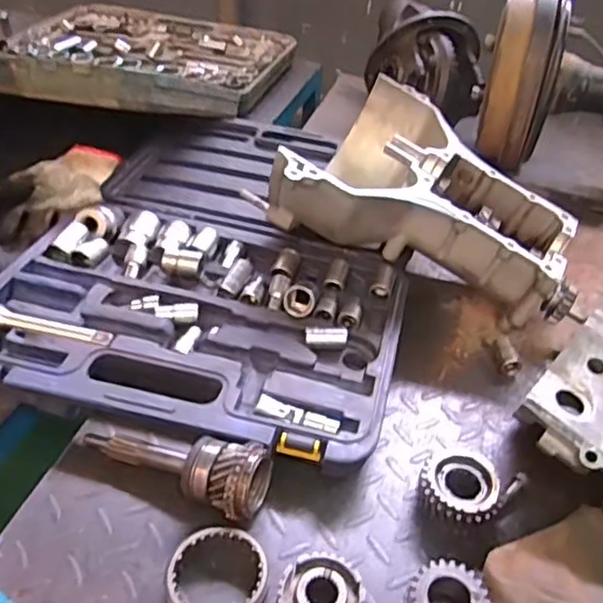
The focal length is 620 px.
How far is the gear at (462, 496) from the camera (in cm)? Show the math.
Edges: (418, 486), (500, 486)
Physical size ≈ 6.5 cm
Size in pixels = 500 - 418 = 82 px
Depth = focal length × physical size / size in pixels = 620 × 6.5 / 82 = 49.1 cm
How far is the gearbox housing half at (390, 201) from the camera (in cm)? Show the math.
Edges: (271, 168), (576, 298)
Physical size ≈ 37.4 cm
Size in pixels = √((576 - 271)² + (298 - 168)²) = 332 px
Depth = focal length × physical size / size in pixels = 620 × 37.4 / 332 = 69.8 cm
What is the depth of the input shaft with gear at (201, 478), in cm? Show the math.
Edges: (80, 444), (272, 471)
Physical size ≈ 14.6 cm
Size in pixels = √((272 - 80)² + (471 - 444)²) = 194 px
Depth = focal length × physical size / size in pixels = 620 × 14.6 / 194 = 46.7 cm
